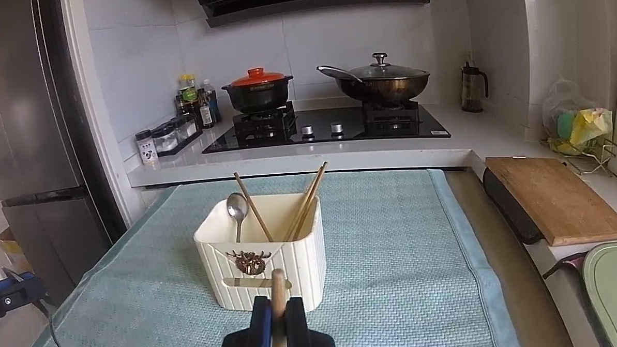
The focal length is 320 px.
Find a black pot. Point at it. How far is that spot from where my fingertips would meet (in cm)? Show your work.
Where the fingertips would meet: at (279, 308), depth: about 12.9 cm
Black pot: at (268, 95), depth: about 100.1 cm
Forward = object depth - fingertip depth = 100.1 - 12.9 = 87.2 cm
Right of the fingertips: about -2.7 cm
Down from the fingertips: about -45.2 cm
Straight-line distance = sqrt(forward^2 + right^2 + down^2) = sqrt(87.2^2 + (-2.7)^2 + (-45.2)^2) = 98.3 cm
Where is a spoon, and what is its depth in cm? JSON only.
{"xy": [236, 205], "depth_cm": 49.5}
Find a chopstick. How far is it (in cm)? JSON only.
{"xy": [297, 223], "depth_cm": 47.1}
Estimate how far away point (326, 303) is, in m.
0.450
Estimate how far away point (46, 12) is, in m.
0.630
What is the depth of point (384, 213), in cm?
62.4
